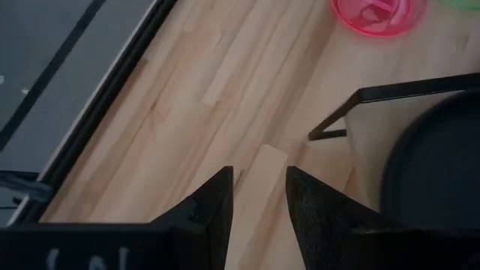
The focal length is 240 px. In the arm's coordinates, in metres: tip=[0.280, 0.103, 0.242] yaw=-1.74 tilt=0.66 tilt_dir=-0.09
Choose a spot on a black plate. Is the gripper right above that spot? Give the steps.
Black plate: at (430, 188)
Where the gripper would land: (259, 203)
Offset right in the image ≈ 0.127 m
Offset up in the image ≈ 0.003 m
Image right, in the arm's axes = (cos(yaw), sin(yaw)) = (cos(-1.74), sin(-1.74)) = (-0.168, -0.986)
Image up, in the arm's axes = (-sin(yaw), cos(yaw)) = (0.986, -0.168)
Move = offset right · image right + offset up · image up = 0.127 · (-0.168, -0.986) + 0.003 · (0.986, -0.168) = (-0.018, -0.126) m
New position = tip + move = (0.280, 0.103) + (-0.018, -0.126) = (0.262, -0.023) m
Distance to move = √((-0.018)² + (-0.126)²) = 0.127 m
Lined up (within 0.02 m)? 0.127 ≥ 0.02, so no
